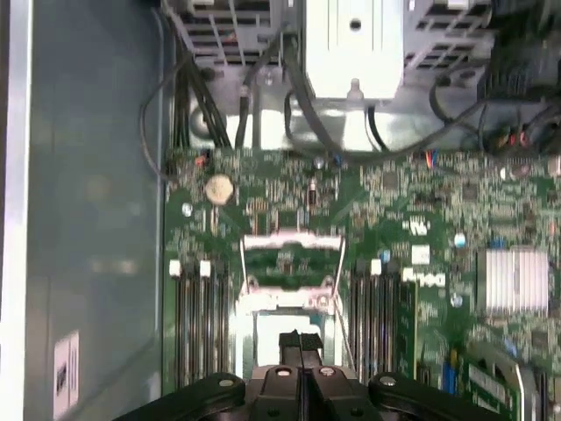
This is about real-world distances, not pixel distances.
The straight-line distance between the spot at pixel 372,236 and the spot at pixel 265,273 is 3.3 inches.
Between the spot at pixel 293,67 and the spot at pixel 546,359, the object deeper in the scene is the spot at pixel 546,359.
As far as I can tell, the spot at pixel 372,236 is 9.9 inches from the camera.
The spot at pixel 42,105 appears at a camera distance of 4.9 inches.
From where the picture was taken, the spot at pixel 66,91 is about 5.4 inches away.
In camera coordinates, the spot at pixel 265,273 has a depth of 9.9 inches.
